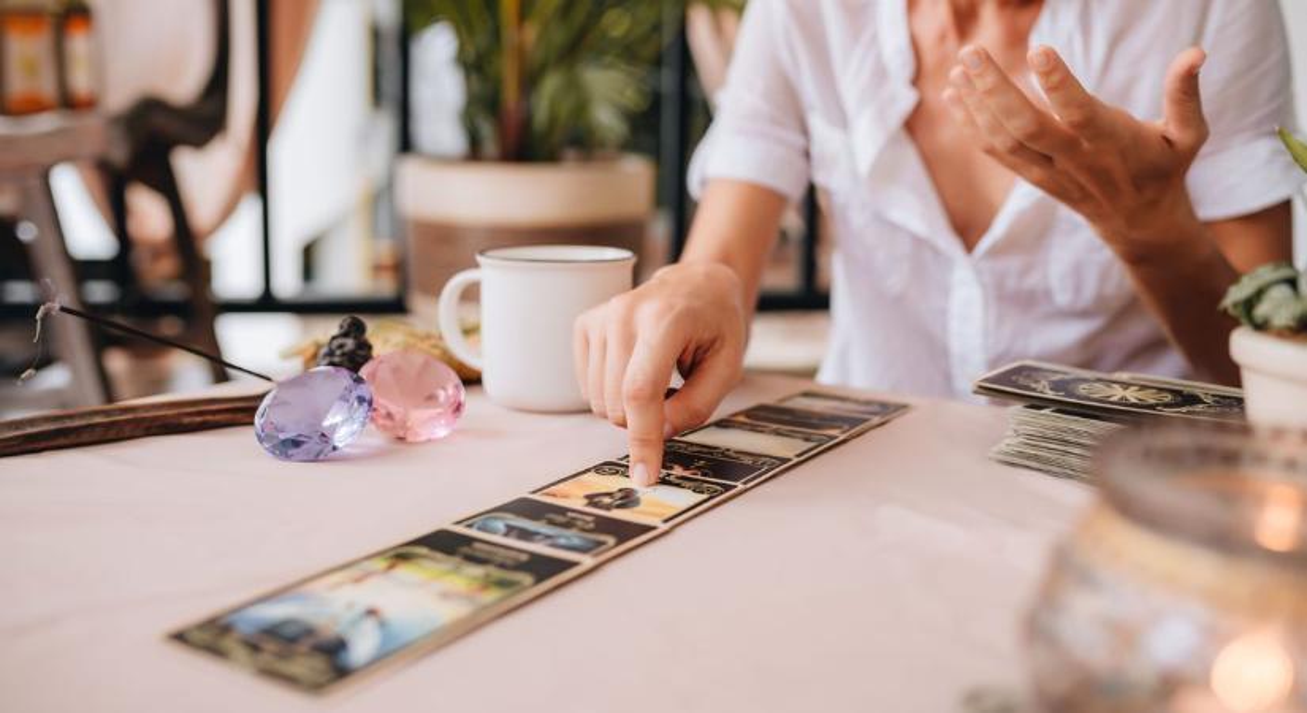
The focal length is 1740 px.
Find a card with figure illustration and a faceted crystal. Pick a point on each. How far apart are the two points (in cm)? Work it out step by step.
Card with figure illustration: pixel (373, 609), depth: about 61.3 cm
Faceted crystal: pixel (312, 414), depth: about 78.9 cm
Offset across the image: about 8.4 cm
Depth offset = 78.9 - 61.3 = 17.6 cm
Distance = sqrt(offset across the image^2 + depth offset^2) = sqrt(8.4^2 + 17.6^2) = 19.5 cm
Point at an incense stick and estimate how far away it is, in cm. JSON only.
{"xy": [140, 335], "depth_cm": 84.3}
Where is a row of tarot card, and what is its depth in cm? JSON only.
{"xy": [514, 550], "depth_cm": 66.7}
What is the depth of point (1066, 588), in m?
0.485
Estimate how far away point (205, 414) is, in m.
0.852
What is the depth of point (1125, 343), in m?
1.207
